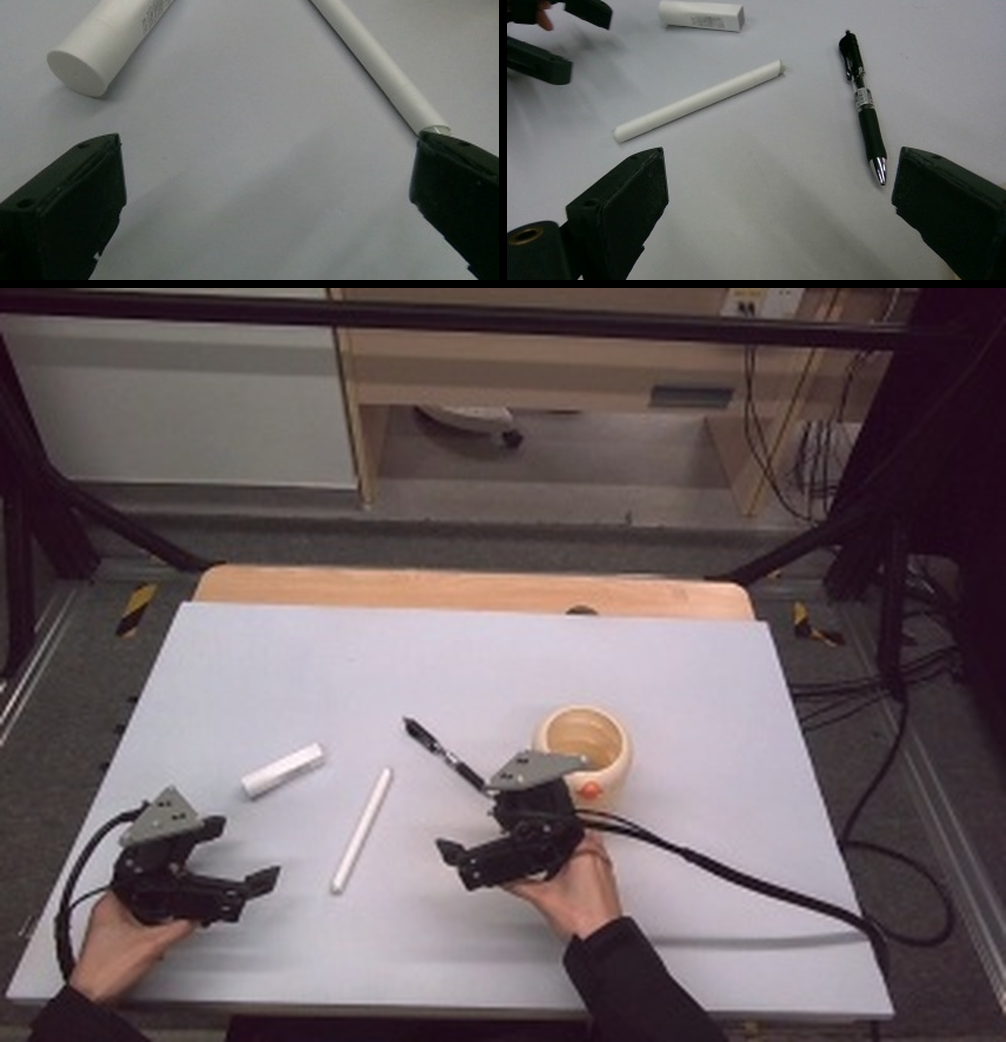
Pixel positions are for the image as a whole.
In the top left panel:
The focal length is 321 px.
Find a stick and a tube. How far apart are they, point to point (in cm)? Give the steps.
Stick: pixel (365, 46), depth ≈ 16.3 cm
Tube: pixel (118, 25), depth ≈ 13.5 cm
Gap in the image plane ≈ 11.6 cm
Depth gap = 16.3 - 13.5 = 2.8 cm
Distance = √(gap in the image plane² + depth gap²) = √(11.6² + 2.8²) = 11.9 cm
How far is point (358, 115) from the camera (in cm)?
15.1
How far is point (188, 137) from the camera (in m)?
0.135
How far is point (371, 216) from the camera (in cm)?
12.6
